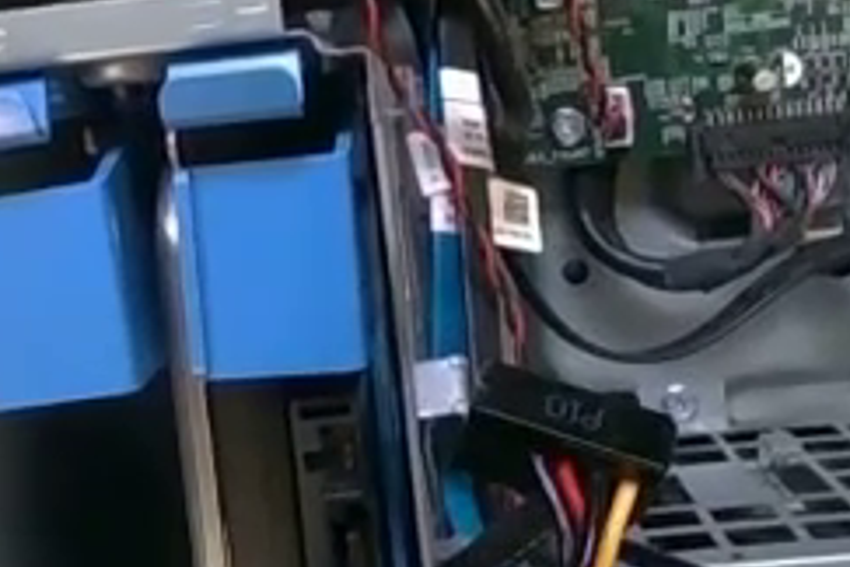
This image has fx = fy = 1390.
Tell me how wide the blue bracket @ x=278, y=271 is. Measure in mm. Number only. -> 21
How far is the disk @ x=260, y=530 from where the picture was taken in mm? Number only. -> 176
